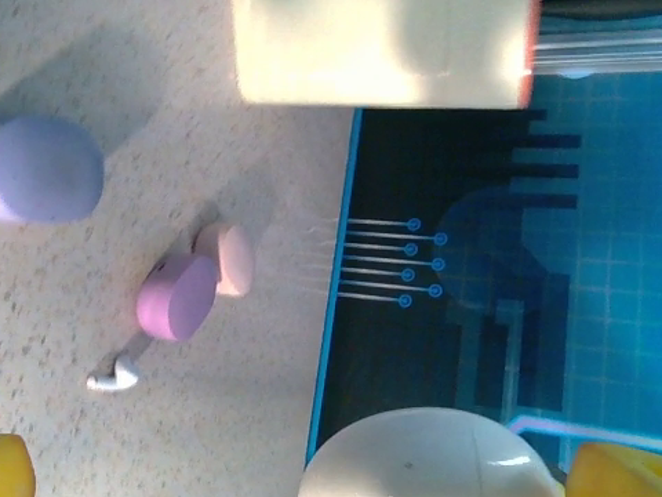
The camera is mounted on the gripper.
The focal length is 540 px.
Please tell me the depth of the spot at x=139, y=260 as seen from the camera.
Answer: 11.7 inches
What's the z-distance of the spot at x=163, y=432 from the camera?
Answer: 13.0 inches
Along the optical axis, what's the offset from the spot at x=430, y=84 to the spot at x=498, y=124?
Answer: 16.6 inches
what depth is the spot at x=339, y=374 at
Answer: 29.4 inches
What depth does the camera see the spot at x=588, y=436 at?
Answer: 25.9 inches
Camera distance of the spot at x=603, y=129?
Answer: 29.6 inches
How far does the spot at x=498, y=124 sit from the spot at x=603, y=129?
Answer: 5.2 inches
